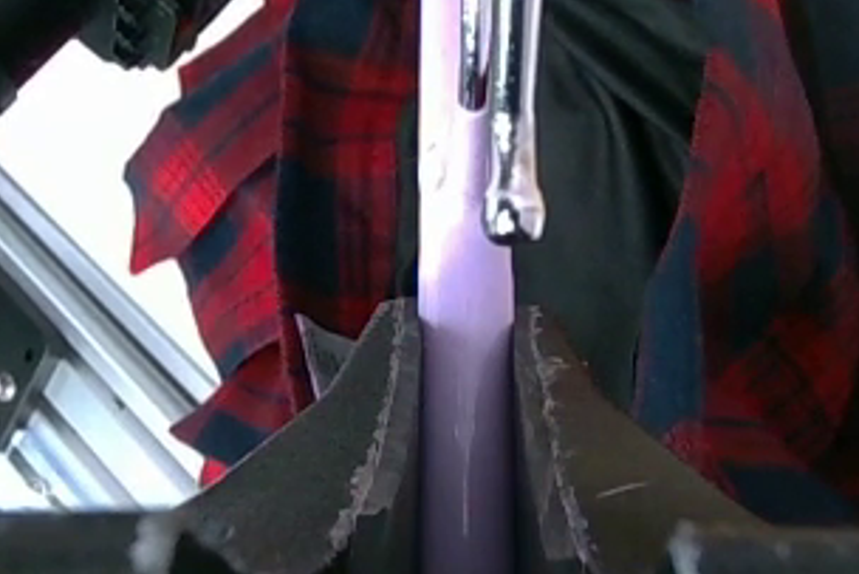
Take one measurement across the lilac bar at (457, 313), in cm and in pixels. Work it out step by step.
Actual size ≈ 1.1 cm
Edges: (423, 314), (514, 313)
Size in the image = sqrt((514 - 423)^2 + (314 - 313)^2) = 91 px
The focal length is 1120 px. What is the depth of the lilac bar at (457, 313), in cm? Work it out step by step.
Distance = focal length * actual size / size in the image = 1120 * 1.1 / 91 = 13.5 cm
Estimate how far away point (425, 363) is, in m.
0.13
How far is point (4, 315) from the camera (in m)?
0.55
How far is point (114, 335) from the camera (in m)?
0.53
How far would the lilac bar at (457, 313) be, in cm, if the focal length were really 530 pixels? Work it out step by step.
Distance = focal length * actual size / size in the image = 530 * 1.1 / 91 = 6.4 cm
